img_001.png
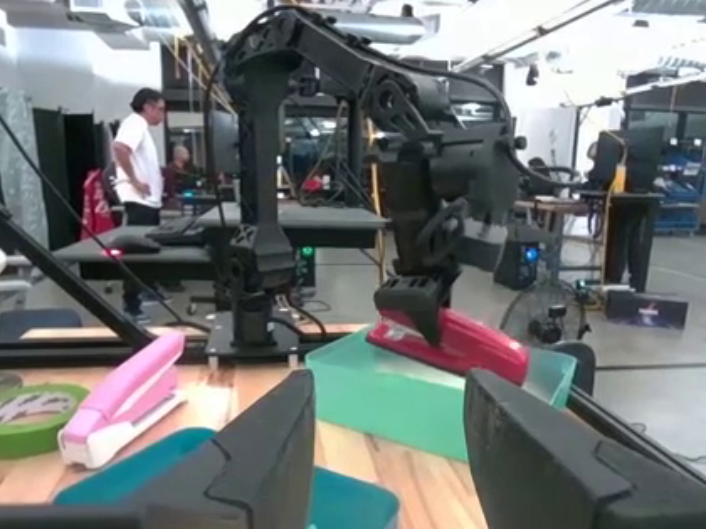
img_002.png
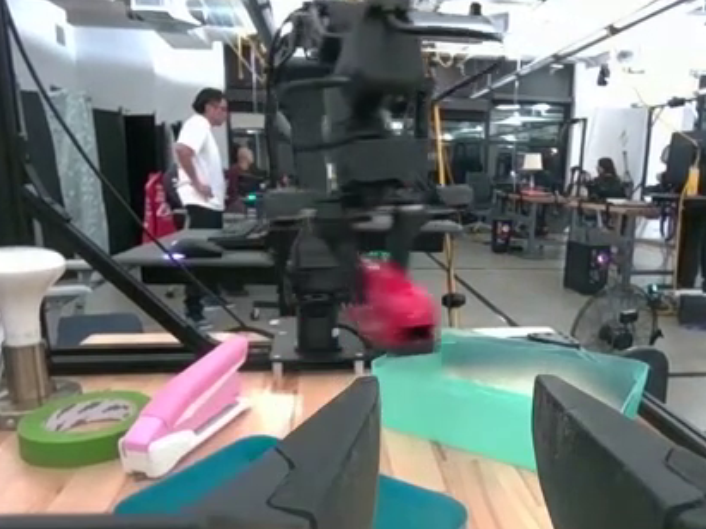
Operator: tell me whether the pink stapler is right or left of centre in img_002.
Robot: left
